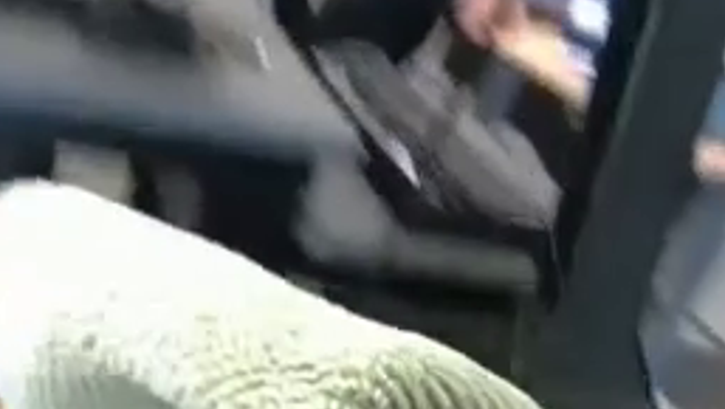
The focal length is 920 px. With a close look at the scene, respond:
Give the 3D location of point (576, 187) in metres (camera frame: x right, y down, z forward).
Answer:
(0.090, -0.006, 0.425)

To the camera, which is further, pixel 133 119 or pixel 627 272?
pixel 133 119

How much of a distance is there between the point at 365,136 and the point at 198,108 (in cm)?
26.1

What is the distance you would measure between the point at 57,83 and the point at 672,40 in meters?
0.46

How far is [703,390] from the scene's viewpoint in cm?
285.6

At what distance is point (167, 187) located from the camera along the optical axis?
0.75m

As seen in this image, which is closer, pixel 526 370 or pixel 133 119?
pixel 526 370

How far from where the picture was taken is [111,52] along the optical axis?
31.48 inches

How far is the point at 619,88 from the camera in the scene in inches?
16.16

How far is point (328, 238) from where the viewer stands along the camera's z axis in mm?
772

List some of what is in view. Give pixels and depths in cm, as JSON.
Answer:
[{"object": "pale green towel", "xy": [255, 399], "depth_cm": 9.1}]

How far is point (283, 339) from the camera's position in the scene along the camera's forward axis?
0.320ft

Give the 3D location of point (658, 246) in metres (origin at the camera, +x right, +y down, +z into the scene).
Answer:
(0.123, 0.019, 0.420)

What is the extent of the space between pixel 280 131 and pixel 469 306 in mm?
217

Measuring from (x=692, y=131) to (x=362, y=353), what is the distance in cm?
34.5

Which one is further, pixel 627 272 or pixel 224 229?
pixel 224 229

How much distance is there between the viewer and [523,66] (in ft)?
8.23

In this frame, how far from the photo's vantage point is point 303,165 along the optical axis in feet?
2.42
